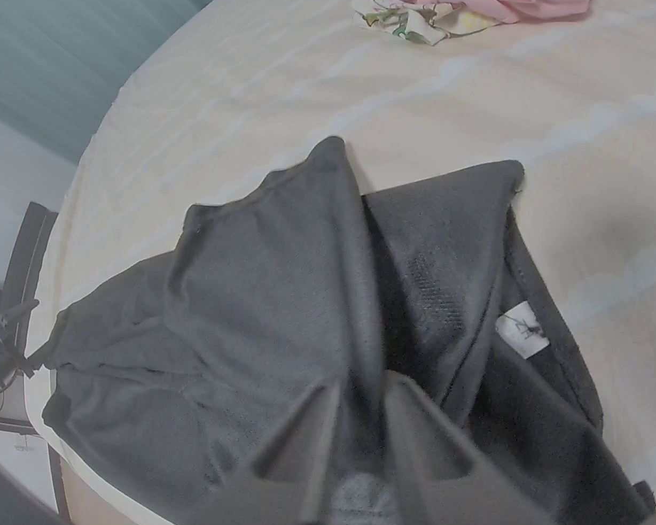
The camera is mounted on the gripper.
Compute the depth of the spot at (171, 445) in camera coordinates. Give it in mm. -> 186
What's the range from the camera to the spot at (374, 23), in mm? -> 195
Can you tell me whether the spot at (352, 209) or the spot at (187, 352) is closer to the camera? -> spot at (352, 209)
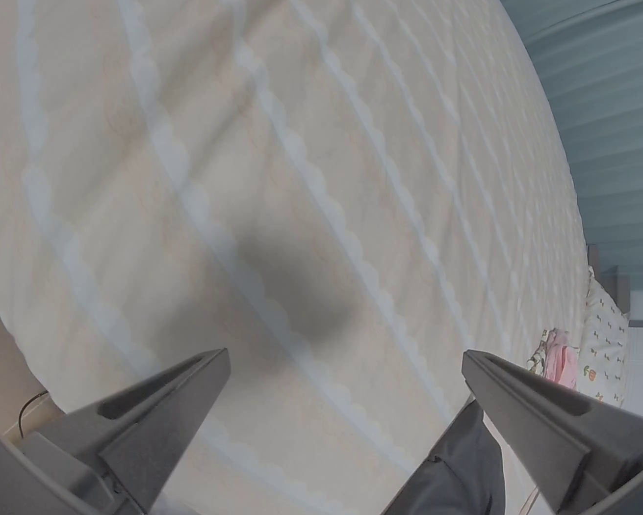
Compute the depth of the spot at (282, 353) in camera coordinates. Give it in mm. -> 163
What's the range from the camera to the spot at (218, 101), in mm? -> 139
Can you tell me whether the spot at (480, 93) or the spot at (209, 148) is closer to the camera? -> spot at (209, 148)
